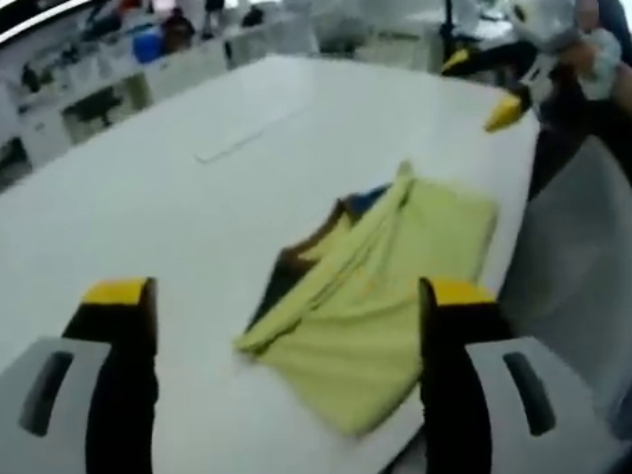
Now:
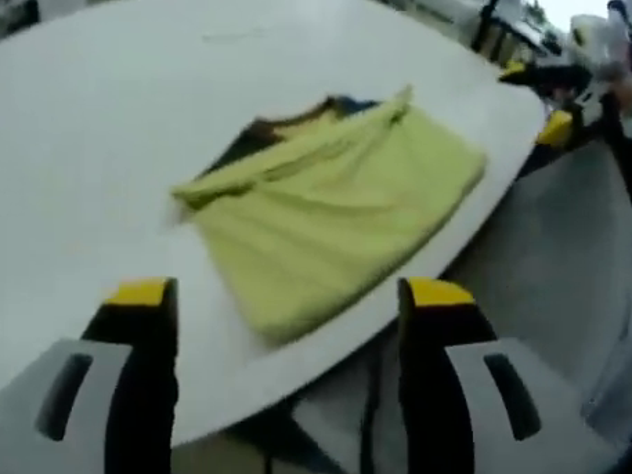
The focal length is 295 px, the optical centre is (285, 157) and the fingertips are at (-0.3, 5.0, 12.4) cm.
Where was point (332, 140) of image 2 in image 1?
[355, 248]
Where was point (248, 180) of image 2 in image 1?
[296, 315]
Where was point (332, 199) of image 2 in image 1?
[373, 305]
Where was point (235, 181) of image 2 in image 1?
[287, 320]
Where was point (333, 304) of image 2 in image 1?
[398, 394]
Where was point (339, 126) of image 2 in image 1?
[357, 230]
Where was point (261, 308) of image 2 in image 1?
[342, 416]
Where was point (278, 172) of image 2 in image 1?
[319, 298]
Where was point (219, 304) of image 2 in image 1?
[308, 424]
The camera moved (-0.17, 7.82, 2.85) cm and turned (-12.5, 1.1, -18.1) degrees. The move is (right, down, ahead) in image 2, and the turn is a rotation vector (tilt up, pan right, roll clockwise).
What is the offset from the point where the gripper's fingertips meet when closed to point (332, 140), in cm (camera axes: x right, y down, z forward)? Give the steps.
Same point in image 1: (355, 248)
Lens distortion: too large to triangulate
Depth by eye: about 34.0 cm
Right of the camera = (x - centre x) * depth / focal length = (332 - 285) * 34.0 / 295 = 5.4 cm
Down from the camera = (y - centre y) * depth / focal length = (140 - 157) * 34.0 / 295 = -2.0 cm
From the fingertips = (right, down, depth) - fingertips = (5.4, -2.0, 34.0) - (-0.3, 5.0, 12.4) = (5.7, -7.0, 21.6) cm
Between the fingers? no
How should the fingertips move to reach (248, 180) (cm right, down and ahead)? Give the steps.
Same point in image 1: (296, 315)
Lens distortion: too large to triangulate
Depth by eye: about 27.6 cm
Right of the camera = (x - centre x) * depth / focal length = (248 - 285) * 27.6 / 295 = -3.5 cm
Down from the camera = (y - centre y) * depth / focal length = (180 - 157) * 27.6 / 295 = 2.2 cm
From the fingertips = (right, down, depth) - fingertips = (-3.5, 2.2, 27.6) - (-0.3, 5.0, 12.4) = (-3.2, -2.8, 15.2) cm
Between the fingers? no
